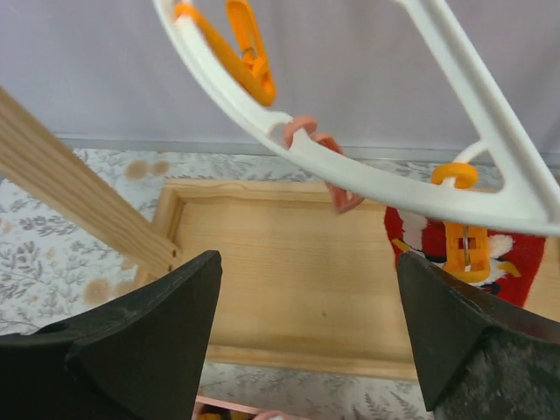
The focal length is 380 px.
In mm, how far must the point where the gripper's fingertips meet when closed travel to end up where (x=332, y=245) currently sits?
374

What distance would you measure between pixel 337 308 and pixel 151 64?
40.0 centimetres

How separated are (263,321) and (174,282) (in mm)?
395

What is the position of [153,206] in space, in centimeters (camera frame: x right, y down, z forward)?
(-19.4, -0.6, 60.3)

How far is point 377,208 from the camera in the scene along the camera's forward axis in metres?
0.526

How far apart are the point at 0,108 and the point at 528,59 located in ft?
1.673

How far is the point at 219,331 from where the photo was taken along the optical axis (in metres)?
0.489

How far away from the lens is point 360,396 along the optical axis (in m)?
0.432

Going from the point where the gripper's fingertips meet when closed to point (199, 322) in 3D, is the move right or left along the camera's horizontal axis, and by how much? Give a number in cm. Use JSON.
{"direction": "left", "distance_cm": 3.7}

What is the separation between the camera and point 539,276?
0.450m

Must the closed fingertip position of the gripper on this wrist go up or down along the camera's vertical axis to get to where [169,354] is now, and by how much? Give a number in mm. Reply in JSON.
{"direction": "down", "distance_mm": 18}

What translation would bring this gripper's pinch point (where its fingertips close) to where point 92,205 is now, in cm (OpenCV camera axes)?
(-18.6, -2.4, 21.9)

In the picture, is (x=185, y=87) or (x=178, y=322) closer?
(x=178, y=322)

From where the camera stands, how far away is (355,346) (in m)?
0.452

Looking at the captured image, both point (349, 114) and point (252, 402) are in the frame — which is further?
point (349, 114)

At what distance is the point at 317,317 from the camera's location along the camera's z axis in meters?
0.477

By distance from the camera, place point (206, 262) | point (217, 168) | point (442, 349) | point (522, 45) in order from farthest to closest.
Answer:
point (217, 168) > point (522, 45) > point (206, 262) > point (442, 349)

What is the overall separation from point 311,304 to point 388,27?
1.122 feet

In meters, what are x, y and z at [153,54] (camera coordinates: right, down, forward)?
(-0.160, -0.197, 0.496)

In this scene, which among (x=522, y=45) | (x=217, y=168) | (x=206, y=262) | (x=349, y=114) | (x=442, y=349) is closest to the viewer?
(x=442, y=349)

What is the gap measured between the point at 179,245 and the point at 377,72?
1.175 ft

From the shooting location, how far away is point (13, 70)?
565 mm

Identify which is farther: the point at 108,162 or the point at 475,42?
the point at 108,162

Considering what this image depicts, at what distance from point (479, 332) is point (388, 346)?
1.334 feet

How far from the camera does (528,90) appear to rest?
17.80 inches

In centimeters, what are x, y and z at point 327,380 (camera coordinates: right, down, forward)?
(5.7, 20.4, 44.6)

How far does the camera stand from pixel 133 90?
0.563 m
